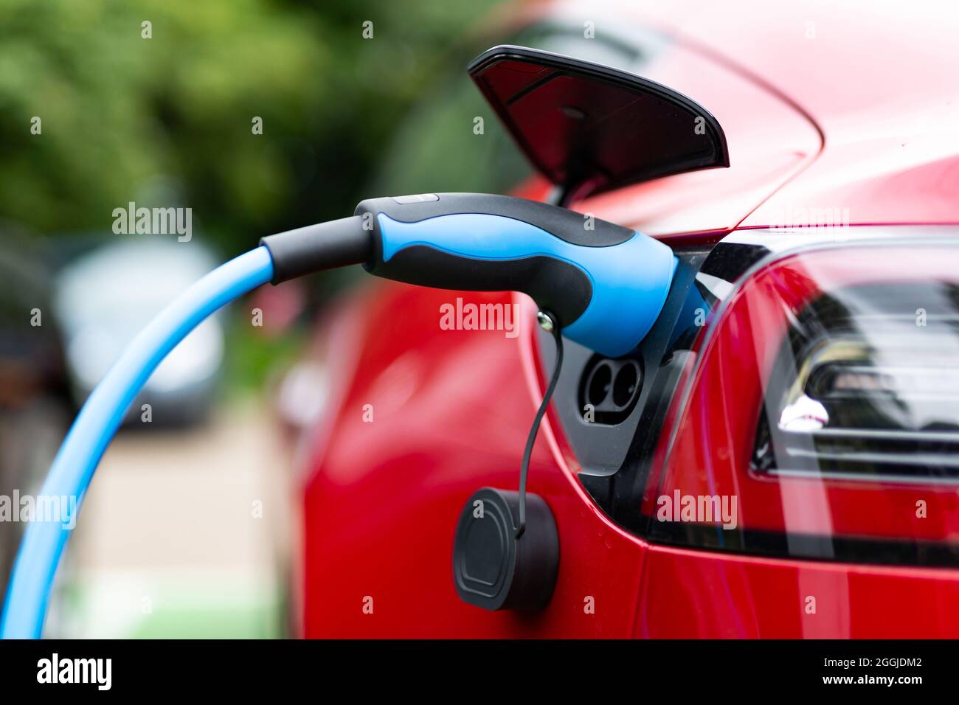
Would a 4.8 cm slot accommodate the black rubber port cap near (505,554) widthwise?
No
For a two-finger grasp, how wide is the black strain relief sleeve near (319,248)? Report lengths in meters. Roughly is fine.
My estimate is 0.02 m.
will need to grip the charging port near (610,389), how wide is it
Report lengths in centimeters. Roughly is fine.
Roughly 4 cm.
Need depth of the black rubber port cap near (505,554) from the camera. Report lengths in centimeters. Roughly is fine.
About 80 cm from the camera.
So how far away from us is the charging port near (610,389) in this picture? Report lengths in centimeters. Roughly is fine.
Its depth is about 83 cm.
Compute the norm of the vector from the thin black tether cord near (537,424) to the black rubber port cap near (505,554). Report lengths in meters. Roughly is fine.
About 0.07 m, straight-line.
